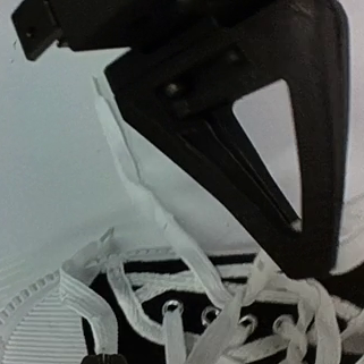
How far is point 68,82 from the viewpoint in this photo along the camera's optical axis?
0.242 metres

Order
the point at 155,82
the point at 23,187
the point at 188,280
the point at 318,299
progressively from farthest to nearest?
the point at 23,187
the point at 188,280
the point at 318,299
the point at 155,82

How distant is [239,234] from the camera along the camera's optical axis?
0.694 ft

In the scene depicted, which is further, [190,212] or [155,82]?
[190,212]

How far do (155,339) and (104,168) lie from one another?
0.109 metres

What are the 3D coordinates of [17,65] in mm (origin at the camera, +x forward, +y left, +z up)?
(244, 112, 82)

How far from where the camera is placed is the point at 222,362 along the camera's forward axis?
0.134 metres

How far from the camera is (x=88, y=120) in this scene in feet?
0.756

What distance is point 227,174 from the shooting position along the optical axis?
11.8 cm

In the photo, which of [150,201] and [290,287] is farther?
[150,201]

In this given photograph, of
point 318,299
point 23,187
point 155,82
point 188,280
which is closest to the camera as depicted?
point 155,82

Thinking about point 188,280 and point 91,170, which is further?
point 91,170

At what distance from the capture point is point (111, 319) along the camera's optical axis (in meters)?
0.146

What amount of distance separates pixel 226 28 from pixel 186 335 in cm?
10.9

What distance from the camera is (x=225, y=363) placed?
0.438ft

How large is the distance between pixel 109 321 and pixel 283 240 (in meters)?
0.075

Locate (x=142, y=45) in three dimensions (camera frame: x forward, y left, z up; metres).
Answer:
(0.100, 0.010, 0.036)

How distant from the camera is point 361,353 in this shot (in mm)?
130

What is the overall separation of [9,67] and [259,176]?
0.200m

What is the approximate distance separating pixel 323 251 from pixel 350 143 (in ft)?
0.536

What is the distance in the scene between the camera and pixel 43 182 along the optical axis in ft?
0.689

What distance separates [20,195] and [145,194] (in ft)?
0.233

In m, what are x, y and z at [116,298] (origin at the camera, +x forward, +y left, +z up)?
(0.150, 0.025, -0.047)
